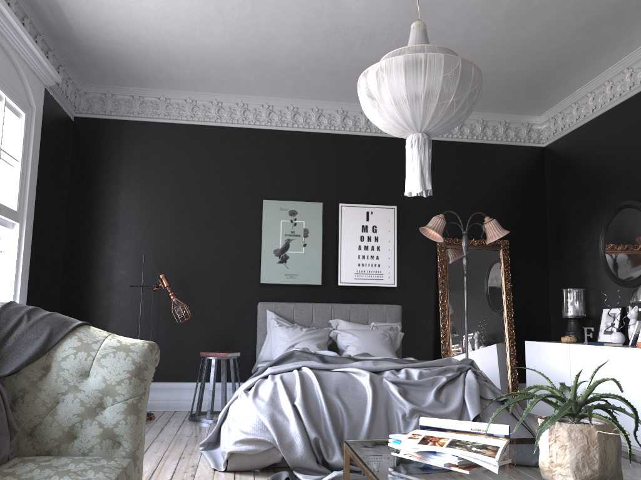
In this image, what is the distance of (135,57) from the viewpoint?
6067 millimetres

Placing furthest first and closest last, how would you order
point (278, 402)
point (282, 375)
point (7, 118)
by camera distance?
point (7, 118), point (282, 375), point (278, 402)

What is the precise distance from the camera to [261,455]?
3.84m

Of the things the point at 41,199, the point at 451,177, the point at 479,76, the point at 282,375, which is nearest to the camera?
the point at 479,76

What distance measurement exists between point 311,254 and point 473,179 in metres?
2.44

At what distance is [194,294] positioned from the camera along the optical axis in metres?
6.75

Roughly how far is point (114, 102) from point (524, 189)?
5.45 m

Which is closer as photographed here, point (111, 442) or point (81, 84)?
point (111, 442)

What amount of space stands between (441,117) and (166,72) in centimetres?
418

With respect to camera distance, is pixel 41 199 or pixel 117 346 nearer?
pixel 117 346

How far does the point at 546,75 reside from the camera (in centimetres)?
635

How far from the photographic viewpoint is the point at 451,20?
17.2 ft

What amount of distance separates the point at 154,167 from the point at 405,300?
358 cm

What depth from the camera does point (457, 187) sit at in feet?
24.3

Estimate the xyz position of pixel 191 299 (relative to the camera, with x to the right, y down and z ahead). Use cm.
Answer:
(-157, 58, 674)

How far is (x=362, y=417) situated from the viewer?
4.03m

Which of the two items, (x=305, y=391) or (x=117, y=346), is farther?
(x=305, y=391)

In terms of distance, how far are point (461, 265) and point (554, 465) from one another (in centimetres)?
564

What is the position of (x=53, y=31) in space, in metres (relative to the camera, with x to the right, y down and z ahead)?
(-2.67, -2.20, 5.56)

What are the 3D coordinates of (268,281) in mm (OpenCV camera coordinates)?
(-637, 377, 6847)

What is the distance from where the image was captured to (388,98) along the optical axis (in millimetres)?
3293

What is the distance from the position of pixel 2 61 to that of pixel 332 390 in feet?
12.5

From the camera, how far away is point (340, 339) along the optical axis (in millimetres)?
6389
